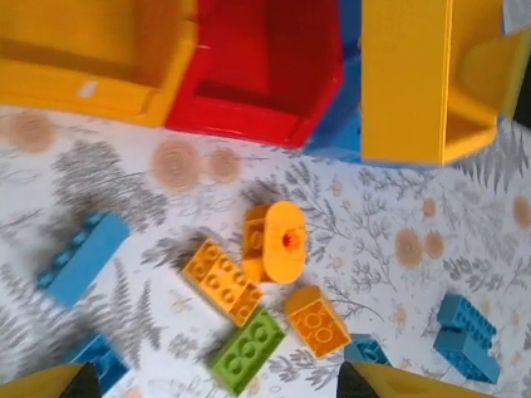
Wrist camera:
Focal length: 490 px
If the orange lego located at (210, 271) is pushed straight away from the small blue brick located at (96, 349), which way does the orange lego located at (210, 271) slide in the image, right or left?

Right.

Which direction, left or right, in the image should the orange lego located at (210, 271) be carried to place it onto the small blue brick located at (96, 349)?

Left.

